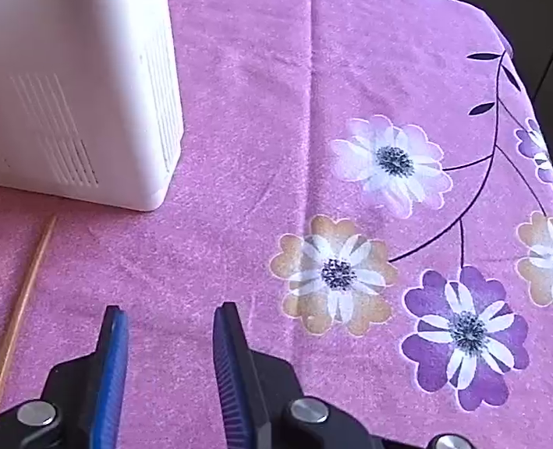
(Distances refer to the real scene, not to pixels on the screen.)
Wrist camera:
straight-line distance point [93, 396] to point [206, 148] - 207 millimetres
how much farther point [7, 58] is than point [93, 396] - 76 millimetres
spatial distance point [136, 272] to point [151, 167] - 52 millimetres
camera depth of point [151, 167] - 218 millimetres
